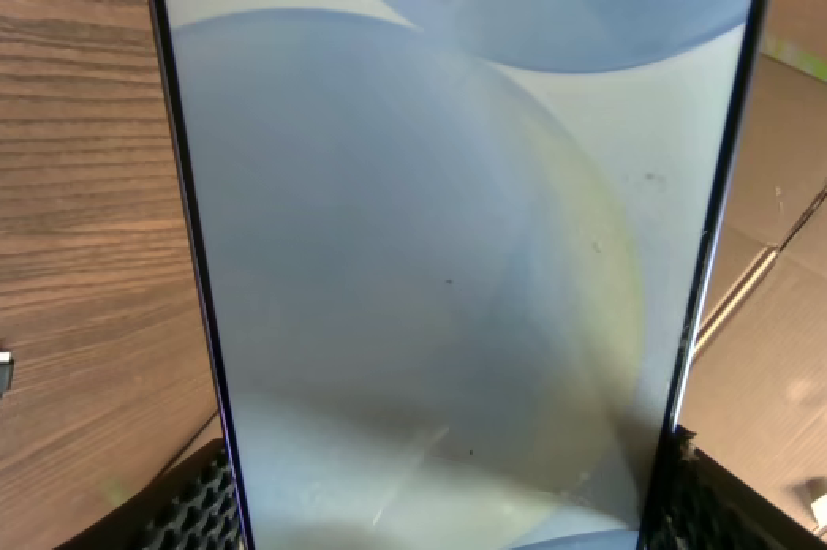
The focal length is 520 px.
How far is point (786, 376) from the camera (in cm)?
78.4
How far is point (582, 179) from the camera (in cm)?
7.1
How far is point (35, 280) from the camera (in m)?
0.267
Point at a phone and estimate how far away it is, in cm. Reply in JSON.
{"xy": [457, 155], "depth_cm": 7.0}
